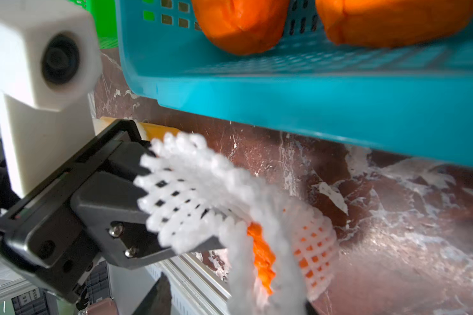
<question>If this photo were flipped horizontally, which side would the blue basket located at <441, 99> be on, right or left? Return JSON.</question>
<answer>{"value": "left"}</answer>
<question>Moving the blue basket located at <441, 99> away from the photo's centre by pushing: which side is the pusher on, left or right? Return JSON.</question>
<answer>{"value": "left"}</answer>
